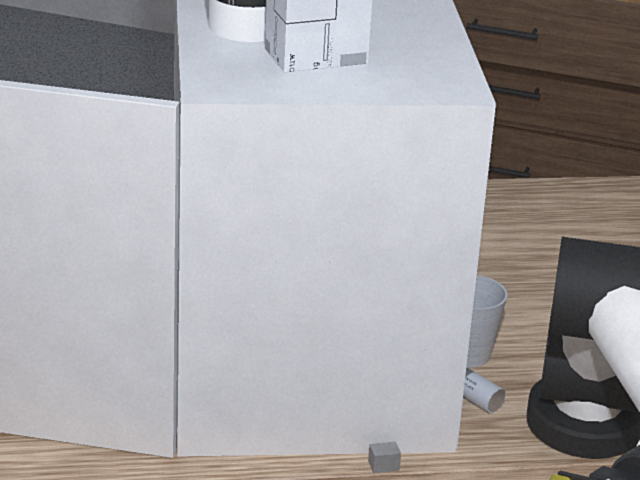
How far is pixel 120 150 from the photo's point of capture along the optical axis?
1.727m

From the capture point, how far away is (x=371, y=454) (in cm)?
190.9

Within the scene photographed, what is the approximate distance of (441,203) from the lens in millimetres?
1782

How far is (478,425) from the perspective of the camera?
199.7 cm

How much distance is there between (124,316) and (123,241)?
0.307 ft

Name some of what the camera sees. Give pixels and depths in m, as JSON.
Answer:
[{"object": "block", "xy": [384, 457], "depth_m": 1.899}]

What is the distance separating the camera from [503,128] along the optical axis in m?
3.206

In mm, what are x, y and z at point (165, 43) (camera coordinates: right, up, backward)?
(-432, 549, -4715)

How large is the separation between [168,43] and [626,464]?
334.3 cm

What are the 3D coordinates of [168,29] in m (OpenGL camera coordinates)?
(-0.429, 0.595, -4.774)

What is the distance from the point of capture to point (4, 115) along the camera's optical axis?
173.1 centimetres

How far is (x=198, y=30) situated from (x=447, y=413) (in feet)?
1.689

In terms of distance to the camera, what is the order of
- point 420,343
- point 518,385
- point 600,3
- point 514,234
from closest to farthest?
1. point 420,343
2. point 518,385
3. point 514,234
4. point 600,3

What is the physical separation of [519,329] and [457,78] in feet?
1.653

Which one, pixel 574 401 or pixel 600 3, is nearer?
pixel 574 401

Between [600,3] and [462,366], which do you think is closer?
[462,366]

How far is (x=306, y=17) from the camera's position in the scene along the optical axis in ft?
5.757

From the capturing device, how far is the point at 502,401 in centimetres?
202.4
